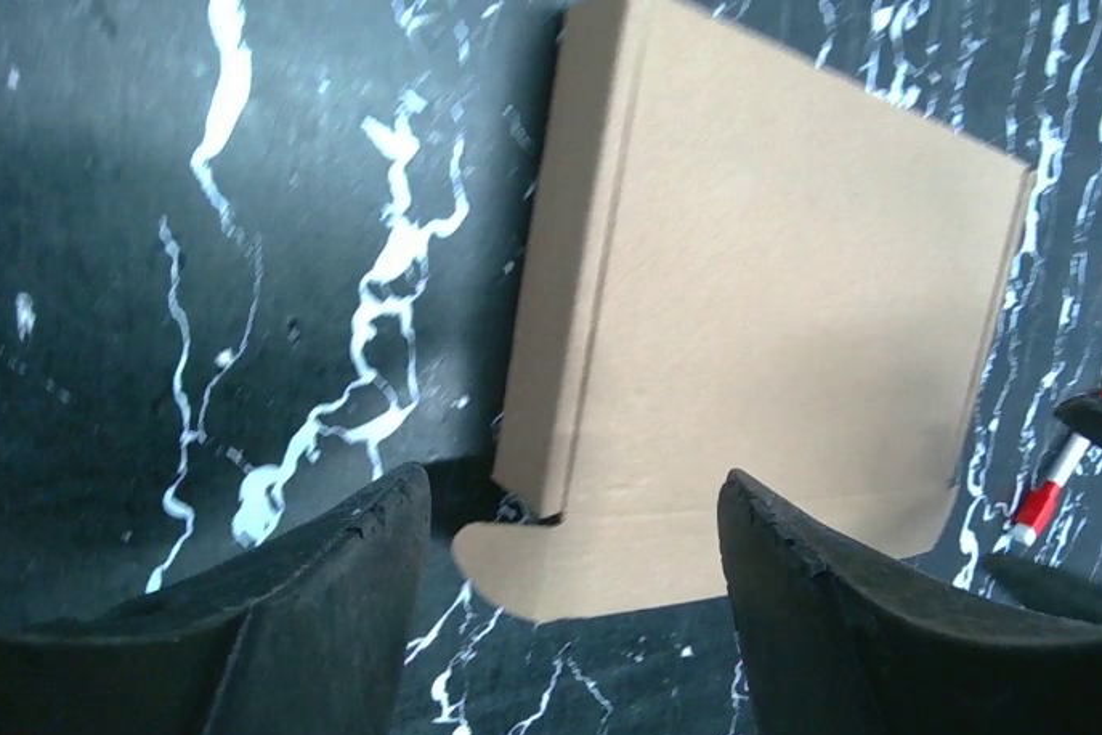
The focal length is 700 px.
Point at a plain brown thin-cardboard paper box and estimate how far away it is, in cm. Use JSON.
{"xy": [777, 225], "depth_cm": 19.7}
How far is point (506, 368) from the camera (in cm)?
19.9
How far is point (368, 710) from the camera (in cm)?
10.5
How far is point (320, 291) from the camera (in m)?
0.166
